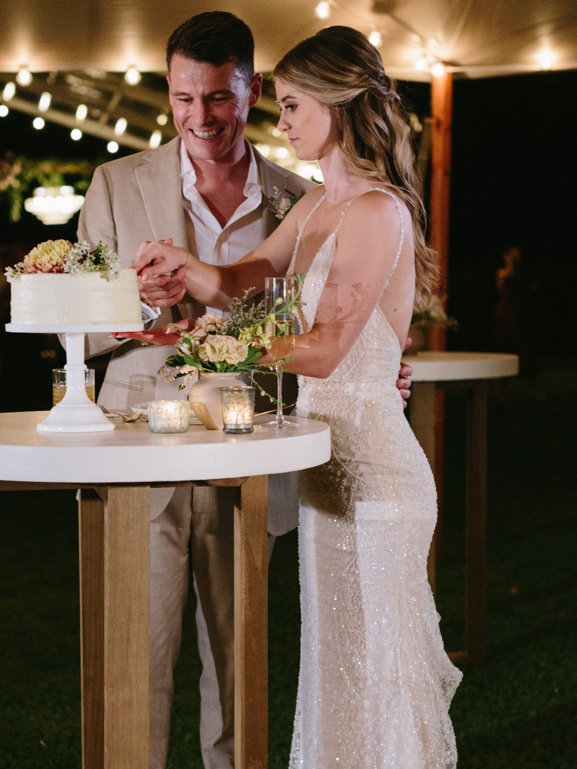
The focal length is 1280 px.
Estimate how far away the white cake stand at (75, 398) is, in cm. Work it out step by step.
Endpoints: (59, 324), (59, 432)
True size ≈ 20.1 cm
Size in the image = 432 − 324 = 108 px
Distance from the camera = focal length × true size / size in the image = 1280 × 20.1 / 108 = 238.2 cm
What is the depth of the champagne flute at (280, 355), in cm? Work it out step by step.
Endpoints: (279, 276), (282, 426)
True size ≈ 29.6 cm
Size in the image = √((282 − 279)² + (426 − 276)²) = 150 px
Distance from the camera = focal length × true size / size in the image = 1280 × 29.6 / 150 = 252.6 cm
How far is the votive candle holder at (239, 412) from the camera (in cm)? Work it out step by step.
Endpoints: (237, 385), (237, 434)
True size ≈ 9.0 cm
Size in the image = 434 − 385 = 49 px
Distance from the camera = focal length × true size / size in the image = 1280 × 9.0 / 49 = 235.1 cm
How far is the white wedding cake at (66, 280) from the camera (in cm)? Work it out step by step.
Endpoints: (10, 286), (137, 286)
True size ≈ 23.1 cm
Size in the image = 137 − 10 = 127 px
Distance from the camera = focal length × true size / size in the image = 1280 × 23.1 / 127 = 232.8 cm
